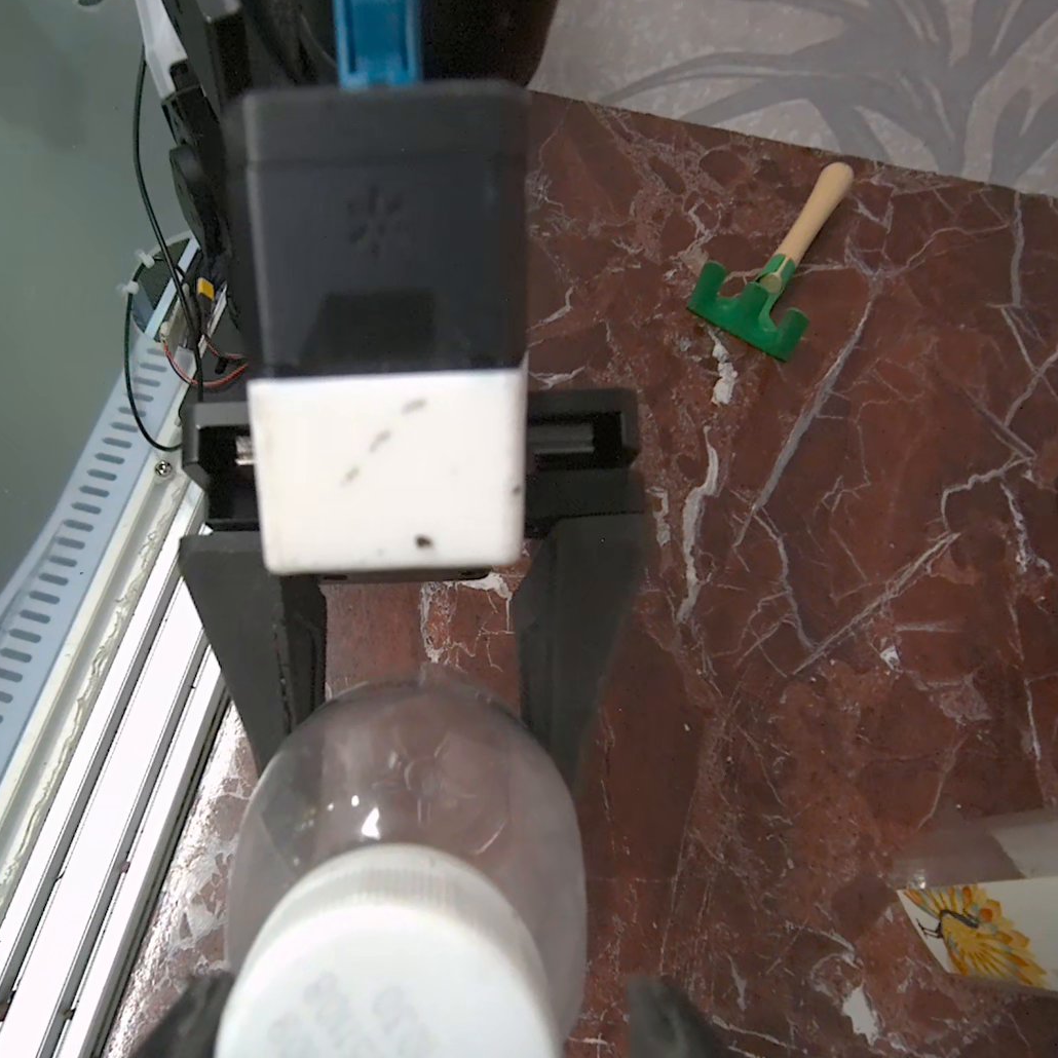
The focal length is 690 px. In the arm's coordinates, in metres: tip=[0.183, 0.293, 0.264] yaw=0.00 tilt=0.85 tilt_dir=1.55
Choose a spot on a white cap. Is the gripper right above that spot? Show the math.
White cap: pixel (384, 1035)
Where the gripper would land: (431, 1007)
Gap right in the image ≈ -0.006 m
Gap up in the image ≈ -0.001 m
Image right, in the arm's axes = (cos(yaw), sin(yaw)) = (cos(0.00), sin(0.00)) = (1.000, 0.000)
Image up, in the arm's axes = (-sin(yaw), cos(yaw)) = (0.000, 1.000)
Move = gap right · image right + gap up · image up = -0.006 · (1.000, 0.000) + (-0.001) · (0.000, 1.000) = (-0.006, -0.001) m
New position = tip + move = (0.183, 0.293) + (-0.006, -0.001) = (0.177, 0.292) m
Distance to move = √((-0.006)² + (-0.001)²) = 0.006 m
Lined up (within 0.02 m)? 0.006 < 0.02, so yes
